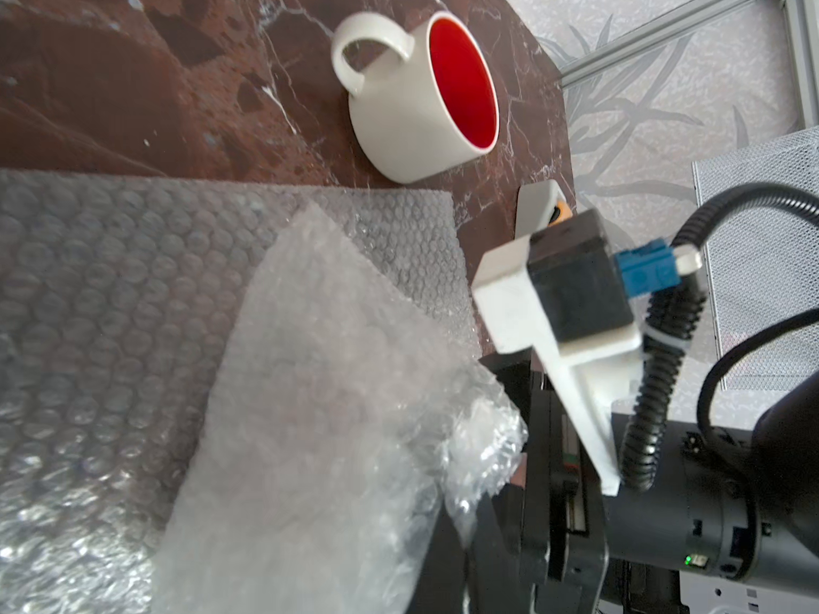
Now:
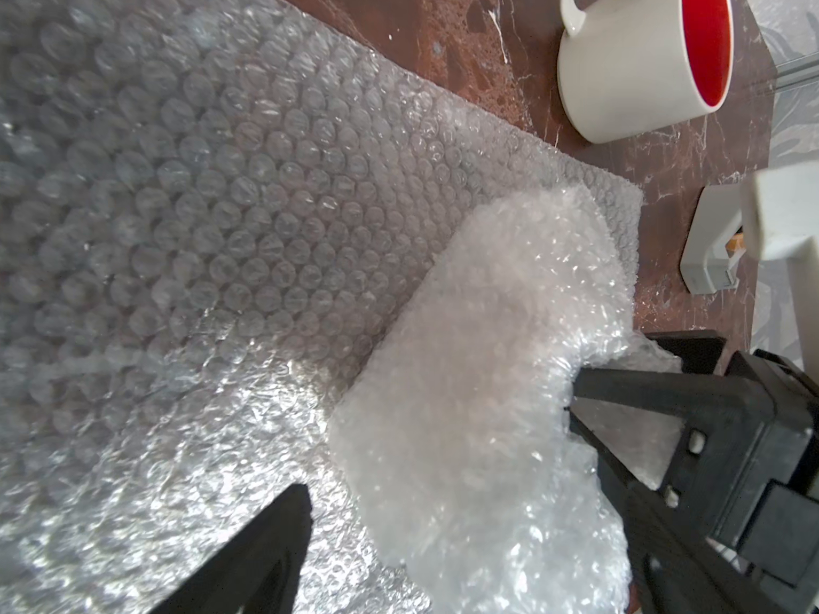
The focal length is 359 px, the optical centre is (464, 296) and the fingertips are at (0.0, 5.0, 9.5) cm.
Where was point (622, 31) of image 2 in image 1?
[396, 96]
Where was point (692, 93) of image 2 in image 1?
[465, 144]
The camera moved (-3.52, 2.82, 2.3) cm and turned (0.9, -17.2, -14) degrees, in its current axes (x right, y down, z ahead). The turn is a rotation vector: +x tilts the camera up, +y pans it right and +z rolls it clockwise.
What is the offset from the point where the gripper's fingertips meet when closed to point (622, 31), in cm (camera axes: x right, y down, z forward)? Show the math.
Match in image 1: (396, 96)
Lens distortion: small
Without the rotation = (396, 96) rotated by (-0.9, 17.2, 14) degrees = (554, 104)
Parallax in y = 104 - 31 = 73 px
Pixels from centre = 104 - 296 = -192 px
Depth = (focal length × move down - pixels from centre × move ahead) / parallax = (359 × 2.82 - (-192) × 2.3) / 73 = (1012.38 - (-441.6)) / 73 = 1453.98 / 73 = 19.9 cm
Right of the camera ≈ 8.8 cm
Down from the camera ≈ -13.8 cm
Offset = (right, down, depth) - fingertips = (8.8, -13.8, 19.9) - (0.0, 5.0, 9.5) = (8.8, -18.8, 10.4) cm
Between the fingers? no
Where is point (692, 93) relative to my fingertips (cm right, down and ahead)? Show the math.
Match in image 1: (465, 144)
Lens distortion: small
Without the rotation = (465, 144) rotated by (-0.9, 17.2, 14) degrees = (614, 160)
Parallax in x = 614 - 692 = -78 px
Pixels from centre = 614 - 464 = 150 px
Depth = (focal length × move right - pixels from centre × move ahead) / parallax = (359 × (-3.52) - 150 × 2.3) / (-78) = (-1263.68 - 345) / (-78) = -1608.68 / (-78) = 20.6 cm
Right of the camera ≈ 13.1 cm
Down from the camera ≈ -11.0 cm
Offset = (right, down, depth) - fingertips = (13.1, -11.0, 20.6) - (0.0, 5.0, 9.5) = (13.1, -16.0, 11.1) cm
Between the fingers? no
